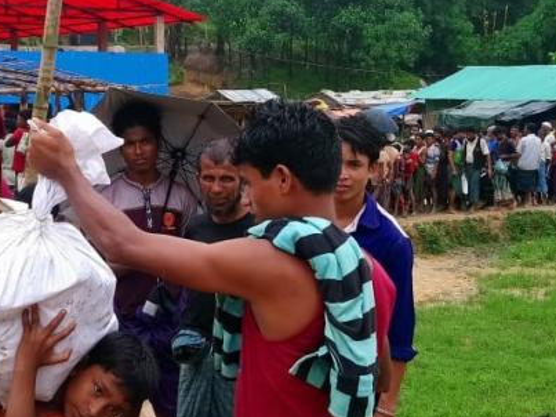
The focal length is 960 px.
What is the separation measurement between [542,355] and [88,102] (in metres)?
12.0

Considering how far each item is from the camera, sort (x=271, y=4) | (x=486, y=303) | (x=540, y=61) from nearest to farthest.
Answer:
(x=486, y=303), (x=271, y=4), (x=540, y=61)

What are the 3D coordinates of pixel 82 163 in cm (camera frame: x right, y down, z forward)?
(-54, -12, 259)

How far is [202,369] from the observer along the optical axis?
145 inches

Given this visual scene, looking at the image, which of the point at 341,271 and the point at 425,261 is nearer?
the point at 341,271

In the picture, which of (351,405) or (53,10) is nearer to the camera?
(351,405)

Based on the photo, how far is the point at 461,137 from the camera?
19.4 metres

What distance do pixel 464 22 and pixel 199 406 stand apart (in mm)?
34077

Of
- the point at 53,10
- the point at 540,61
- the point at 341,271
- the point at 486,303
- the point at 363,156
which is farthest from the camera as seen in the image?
the point at 540,61

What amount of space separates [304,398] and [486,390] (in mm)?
6325

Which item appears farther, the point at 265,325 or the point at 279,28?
the point at 279,28

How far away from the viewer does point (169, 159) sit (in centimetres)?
405

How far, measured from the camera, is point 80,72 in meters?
20.4

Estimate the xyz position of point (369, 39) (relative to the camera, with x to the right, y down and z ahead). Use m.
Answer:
(3.00, -5.67, 32.71)

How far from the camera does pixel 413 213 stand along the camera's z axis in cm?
1812

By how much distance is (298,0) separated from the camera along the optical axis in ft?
105

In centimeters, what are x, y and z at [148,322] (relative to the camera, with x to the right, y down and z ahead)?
(-53, 46, 387)

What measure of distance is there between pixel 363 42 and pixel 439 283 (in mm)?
20139

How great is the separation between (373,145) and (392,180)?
46.8 ft

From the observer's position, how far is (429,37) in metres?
36.3

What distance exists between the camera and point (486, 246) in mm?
17382

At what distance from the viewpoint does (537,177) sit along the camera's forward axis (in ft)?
65.1

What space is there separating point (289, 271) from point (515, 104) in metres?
27.2
